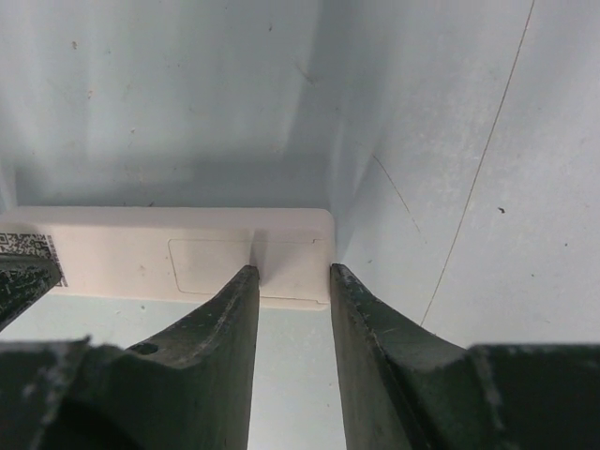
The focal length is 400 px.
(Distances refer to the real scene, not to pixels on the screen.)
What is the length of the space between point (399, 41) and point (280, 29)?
0.129ft

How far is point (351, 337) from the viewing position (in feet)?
0.270

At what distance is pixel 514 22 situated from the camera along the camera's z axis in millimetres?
123

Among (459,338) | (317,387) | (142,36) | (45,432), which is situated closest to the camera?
(45,432)

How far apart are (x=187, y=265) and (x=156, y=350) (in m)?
0.082

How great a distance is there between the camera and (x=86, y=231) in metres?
0.155

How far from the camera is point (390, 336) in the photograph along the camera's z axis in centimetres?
8.2

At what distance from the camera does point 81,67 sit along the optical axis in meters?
0.152

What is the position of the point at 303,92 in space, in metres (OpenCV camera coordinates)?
(0.001, -0.047, 0.142)

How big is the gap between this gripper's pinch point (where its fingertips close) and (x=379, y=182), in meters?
0.046

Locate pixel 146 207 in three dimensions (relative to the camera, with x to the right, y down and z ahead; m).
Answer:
(-0.066, -0.007, 0.171)

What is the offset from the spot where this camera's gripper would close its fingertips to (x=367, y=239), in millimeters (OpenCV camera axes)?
(29, -12, 10)

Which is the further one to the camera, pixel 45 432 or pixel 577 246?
pixel 577 246

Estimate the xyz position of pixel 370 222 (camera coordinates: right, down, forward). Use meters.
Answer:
(0.027, -0.001, 0.157)

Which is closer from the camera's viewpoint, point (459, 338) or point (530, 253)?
point (530, 253)

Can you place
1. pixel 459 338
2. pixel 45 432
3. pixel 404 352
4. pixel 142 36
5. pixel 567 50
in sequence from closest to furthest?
pixel 45 432 < pixel 404 352 < pixel 567 50 < pixel 142 36 < pixel 459 338

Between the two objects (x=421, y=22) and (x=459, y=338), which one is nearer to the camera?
(x=421, y=22)

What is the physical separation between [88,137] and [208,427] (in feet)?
0.467

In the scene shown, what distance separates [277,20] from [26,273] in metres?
0.134

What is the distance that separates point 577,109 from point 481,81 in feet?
0.104

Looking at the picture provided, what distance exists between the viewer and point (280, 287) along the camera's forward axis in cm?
14.9

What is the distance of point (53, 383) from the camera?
0.032m

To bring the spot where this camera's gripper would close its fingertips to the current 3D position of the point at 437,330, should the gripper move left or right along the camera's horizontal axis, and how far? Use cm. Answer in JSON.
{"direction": "right", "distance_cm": 6.0}

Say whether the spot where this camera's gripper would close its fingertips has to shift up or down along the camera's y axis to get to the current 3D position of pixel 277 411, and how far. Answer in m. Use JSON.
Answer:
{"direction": "down", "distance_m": 0.078}

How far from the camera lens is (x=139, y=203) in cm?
17.2

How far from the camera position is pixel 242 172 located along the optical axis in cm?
15.7

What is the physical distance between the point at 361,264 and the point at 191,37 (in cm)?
10.6
